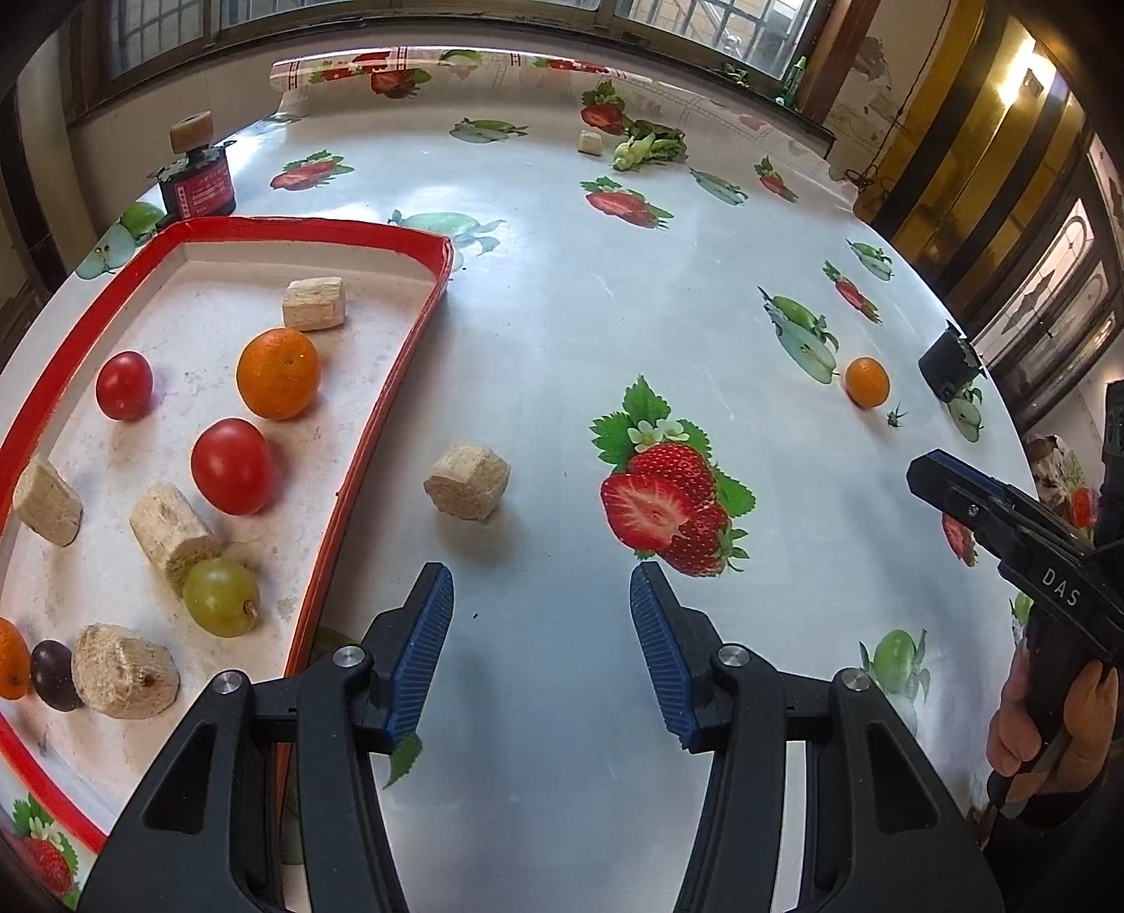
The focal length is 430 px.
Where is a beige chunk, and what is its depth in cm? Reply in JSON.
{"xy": [466, 483], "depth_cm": 13.5}
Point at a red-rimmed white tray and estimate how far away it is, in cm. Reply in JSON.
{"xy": [204, 286], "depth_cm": 18.2}
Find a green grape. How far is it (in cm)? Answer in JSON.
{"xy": [220, 590], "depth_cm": 10.0}
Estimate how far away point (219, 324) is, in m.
0.171
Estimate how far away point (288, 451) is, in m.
0.148
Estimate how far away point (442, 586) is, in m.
0.107
